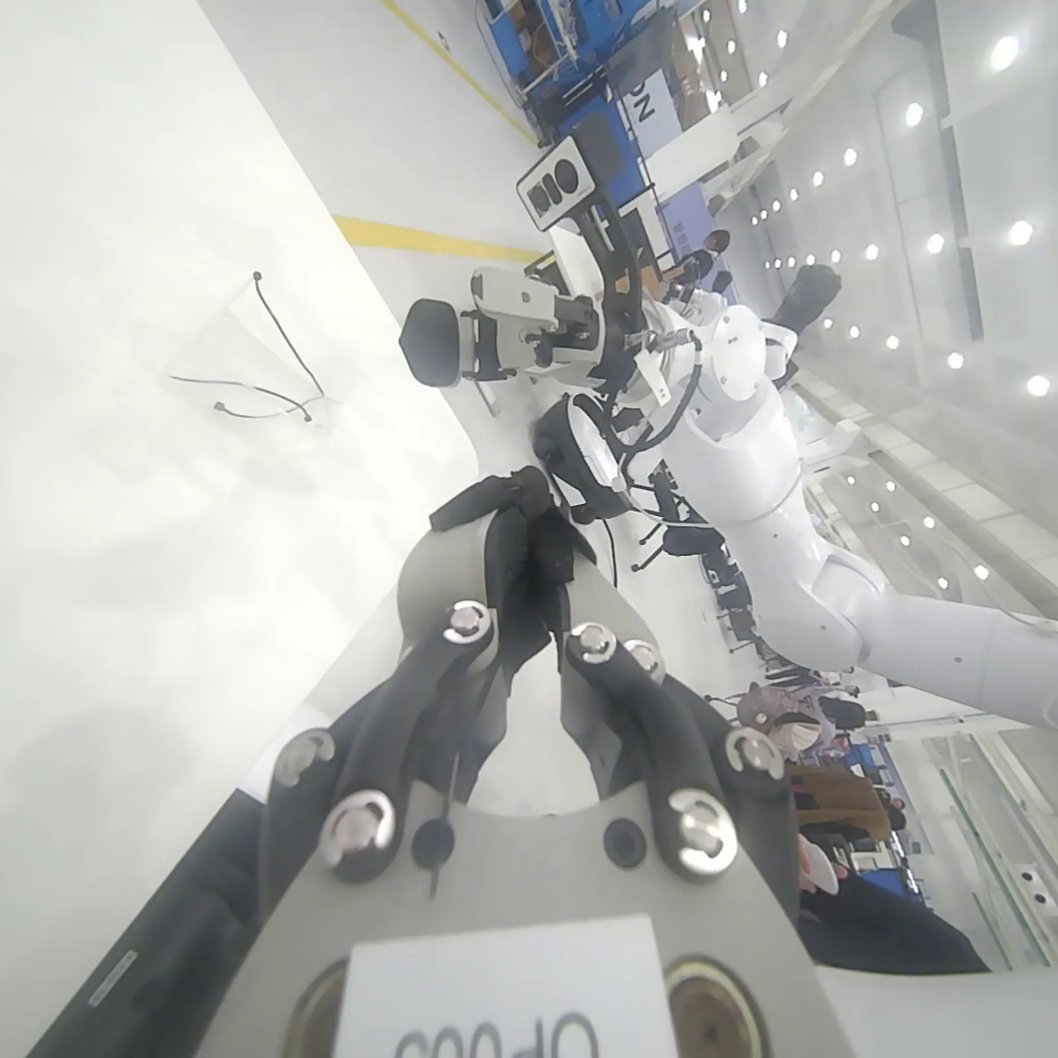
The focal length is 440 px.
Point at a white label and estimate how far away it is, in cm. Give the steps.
Position in the image: (571, 990)
Opposite edges: (347, 986), (663, 986)
Size in pixels = 663 - 347 = 316 px
Actual size: about 3.3 cm
Distance = focal length * actual size / size in pixels = 440 * 3.3 / 316 = 4.6 cm
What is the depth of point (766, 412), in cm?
37.2
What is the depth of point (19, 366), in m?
0.221
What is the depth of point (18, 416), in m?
0.215
